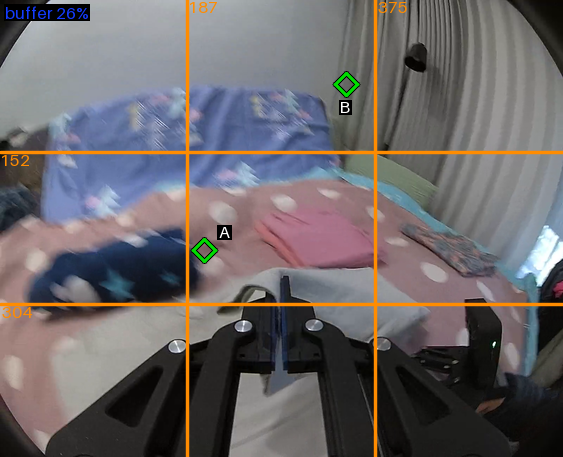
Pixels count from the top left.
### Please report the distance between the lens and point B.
128.2 centimeters

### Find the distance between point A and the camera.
49.7 centimeters

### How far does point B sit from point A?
150.4 centimeters

